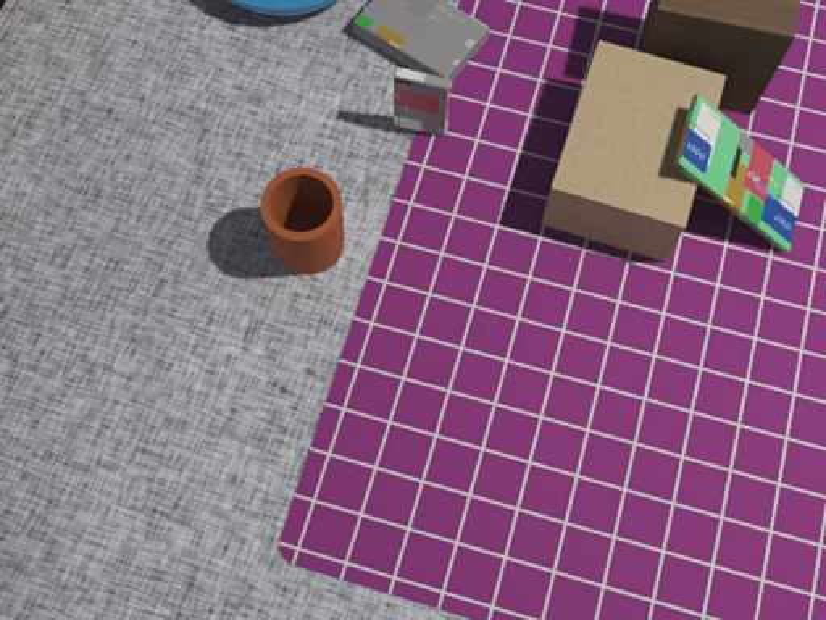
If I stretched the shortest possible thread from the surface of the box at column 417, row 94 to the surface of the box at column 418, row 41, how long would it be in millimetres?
25 millimeters.
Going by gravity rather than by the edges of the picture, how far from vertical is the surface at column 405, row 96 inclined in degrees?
0 deg.
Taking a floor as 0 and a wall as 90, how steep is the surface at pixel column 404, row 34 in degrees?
0 deg.
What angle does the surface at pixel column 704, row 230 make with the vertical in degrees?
90 deg.
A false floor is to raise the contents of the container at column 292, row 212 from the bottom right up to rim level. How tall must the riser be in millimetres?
46 millimeters.
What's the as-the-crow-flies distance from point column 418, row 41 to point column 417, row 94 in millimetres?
60 millimeters.
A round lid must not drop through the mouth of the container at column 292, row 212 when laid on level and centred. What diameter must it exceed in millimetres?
33 millimeters.
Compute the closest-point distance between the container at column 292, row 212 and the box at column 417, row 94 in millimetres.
67 millimeters.
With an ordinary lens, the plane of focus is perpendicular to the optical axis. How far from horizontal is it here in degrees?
21 deg.
